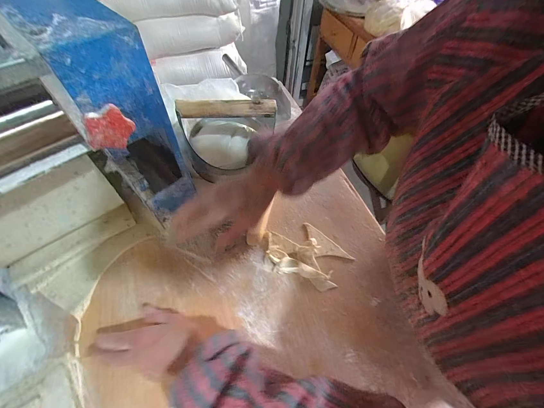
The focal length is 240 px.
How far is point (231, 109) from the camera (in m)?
0.400
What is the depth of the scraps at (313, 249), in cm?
42.0
